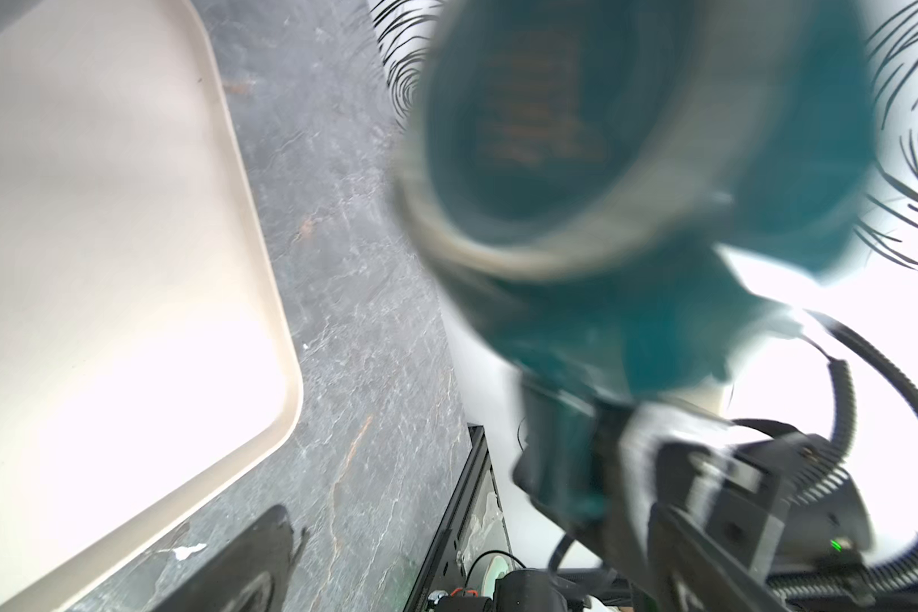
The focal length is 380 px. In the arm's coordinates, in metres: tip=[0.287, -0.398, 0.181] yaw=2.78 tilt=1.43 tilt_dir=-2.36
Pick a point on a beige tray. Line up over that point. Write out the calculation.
Beige tray: pixel (118, 377)
Where the gripper would land: (35, 550)
Offset right in the picture ~ -0.005 m, ignoring height (the point only appears right of the landing spot because of the viewpoint)
Offset up in the picture ~ 0.062 m
Picture right, in the arm's axes = (cos(yaw), sin(yaw)) = (cos(2.78), sin(2.78)) = (-0.935, 0.354)
Picture up, in the arm's axes = (-sin(yaw), cos(yaw)) = (-0.354, -0.935)
Move = offset right * picture right + offset up * picture up = -0.005 * (-0.935, 0.354) + 0.062 * (-0.354, -0.935) = (-0.017, -0.060) m
Goal = tip + move = (0.287, -0.398) + (-0.017, -0.060) = (0.270, -0.458) m
Distance to move = sqrt((-0.017)**2 + (-0.060)**2) = 0.062 m
Lined up before the move (within 0.02 m)? 0.062 >= 0.02, so no
